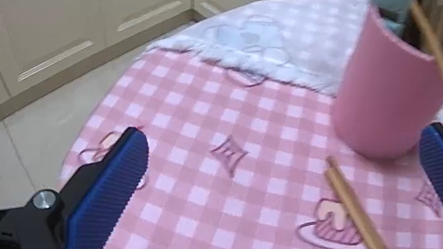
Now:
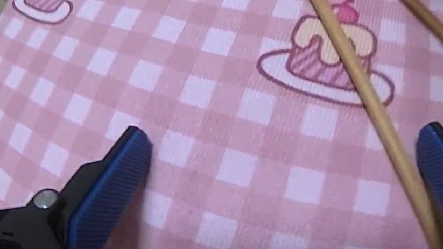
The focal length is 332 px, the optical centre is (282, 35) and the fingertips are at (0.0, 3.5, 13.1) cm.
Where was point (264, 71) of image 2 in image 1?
[301, 236]
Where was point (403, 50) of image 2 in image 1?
[381, 218]
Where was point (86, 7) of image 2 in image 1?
[162, 181]
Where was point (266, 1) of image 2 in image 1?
[296, 188]
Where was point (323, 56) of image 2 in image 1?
[335, 225]
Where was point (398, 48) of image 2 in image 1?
[378, 217]
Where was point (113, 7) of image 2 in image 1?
[185, 184]
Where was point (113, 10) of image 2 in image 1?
[186, 187]
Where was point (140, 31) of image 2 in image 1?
[213, 207]
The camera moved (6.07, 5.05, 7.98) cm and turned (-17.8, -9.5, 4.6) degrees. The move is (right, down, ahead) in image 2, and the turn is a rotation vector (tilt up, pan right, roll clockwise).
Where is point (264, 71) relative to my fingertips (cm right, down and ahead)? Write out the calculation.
Same point in image 1: (301, 236)
Lens distortion: large, but it mostly cancels out here
Without the rotation = (301, 236) rotated by (17.8, 9.5, -4.6) degrees = (363, 113)
Parallax in x = 363 - 264 = 99 px
Pixels from centre = 363 - 282 = 81 px
Depth = (focal length * move right - pixels from centre * move ahead) / parallax = (332 * 6.07 - 81 * 7.98) / 99 = (2015.24 - 646.38) / 99 = 1368.86 / 99 = 13.8 cm
Right of the camera = (x - centre x) * depth / focal length = (264 - 282) * 13.8 / 332 = -0.7 cm
Down from the camera = (y - centre y) * depth / focal length = (71 - 35) * 13.8 / 332 = 1.5 cm
From the fingertips = (right, down, depth) - fingertips = (-0.7, 1.5, 13.8) - (0.0, 3.5, 13.1) = (-0.7, -2.0, 0.7) cm
Would the fingertips close on that exact spot? maybe
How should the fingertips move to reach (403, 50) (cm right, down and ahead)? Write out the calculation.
Same point in image 1: (381, 218)
Lens distortion: too large to triangulate
Estimated depth: about 13.8 cm
Right of the camera: about 5.3 cm
Down from the camera: about 0.7 cm
From the fingertips = (right, down, depth) - fingertips = (5.3, 0.7, 13.8) - (0.0, 3.5, 13.1) = (5.3, -2.8, 0.7) cm
Would the fingertips close on that exact spot? no
